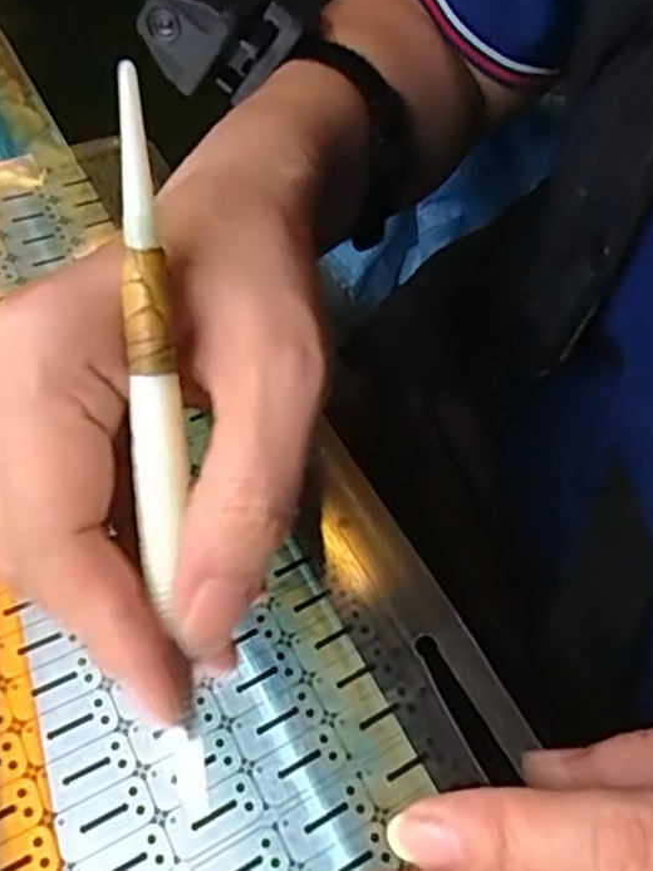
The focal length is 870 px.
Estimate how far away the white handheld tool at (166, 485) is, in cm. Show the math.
Opposite edges: (133, 62), (180, 796)
Real size parallel to the image plane ≈ 14.9 cm
Size in the image = √((180 − 133)² + (796 − 62)²) = 736 px
Depth = focal length × real size / size in the image = 870 × 14.9 / 736 = 17.6 cm
